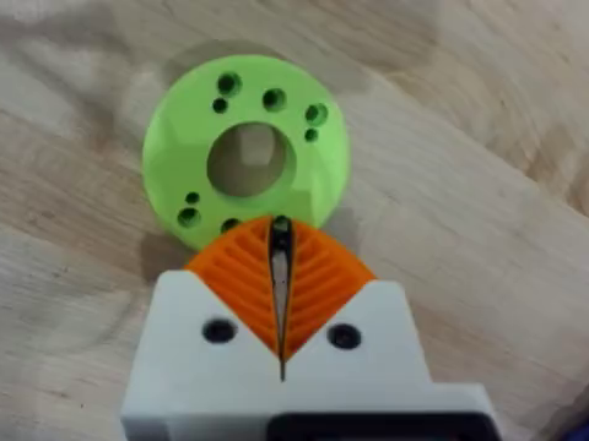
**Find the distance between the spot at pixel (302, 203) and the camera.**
20.8 cm, roughly.

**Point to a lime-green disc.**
(242, 91)

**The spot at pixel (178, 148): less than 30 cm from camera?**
Yes

